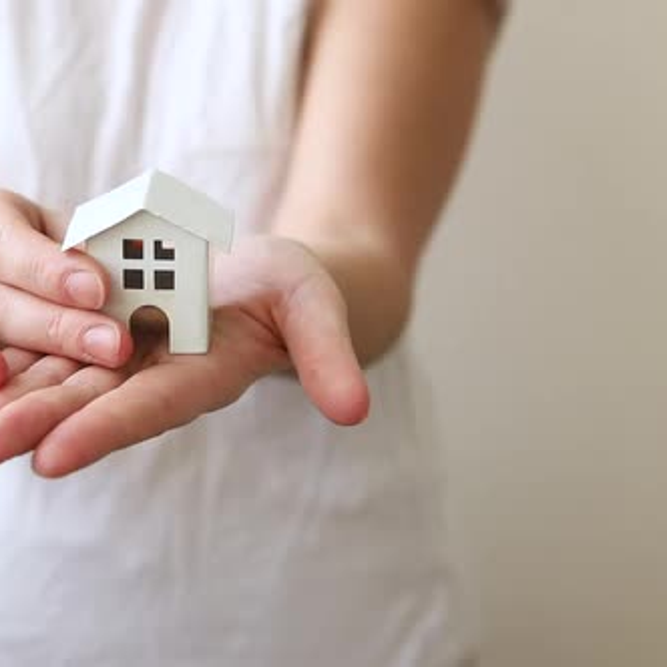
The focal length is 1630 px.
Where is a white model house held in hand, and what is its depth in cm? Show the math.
Pixel: (155, 252)
Endpoints: (119, 187), (207, 350)
Size in pixels = √((207 − 119)² + (350 − 187)²) = 185 px
Physical size ≈ 5.5 cm
Depth = focal length × physical size / size in pixels = 1630 × 5.5 / 185 = 48.5 cm
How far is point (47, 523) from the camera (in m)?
0.578
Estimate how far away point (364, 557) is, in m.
0.592
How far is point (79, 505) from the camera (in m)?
0.577
